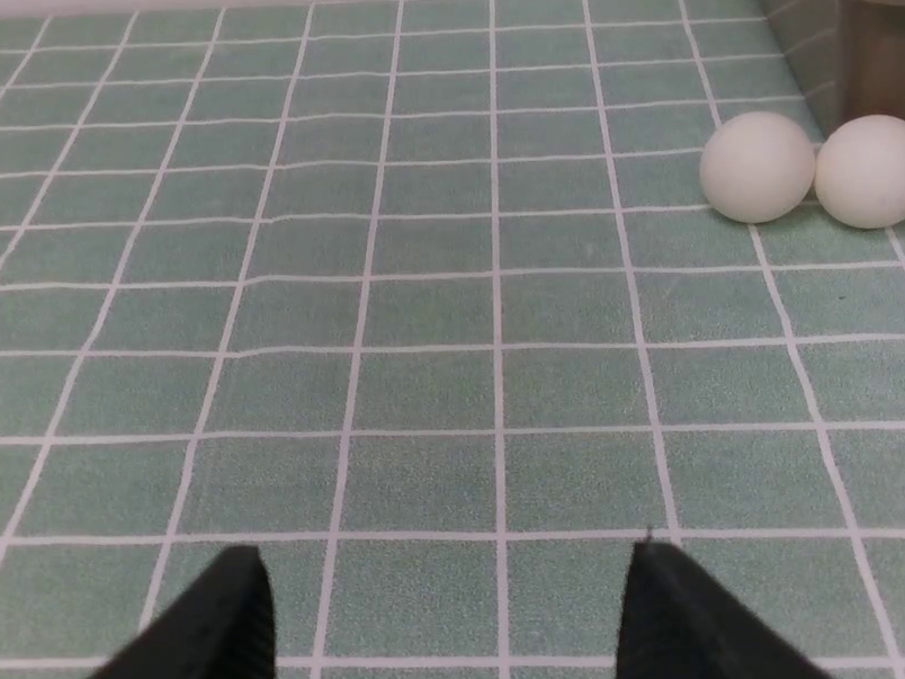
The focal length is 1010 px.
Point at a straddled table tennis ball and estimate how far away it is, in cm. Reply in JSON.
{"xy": [758, 160], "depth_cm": 36.3}
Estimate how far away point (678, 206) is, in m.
0.40
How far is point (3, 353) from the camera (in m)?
0.36
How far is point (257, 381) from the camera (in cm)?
33.9
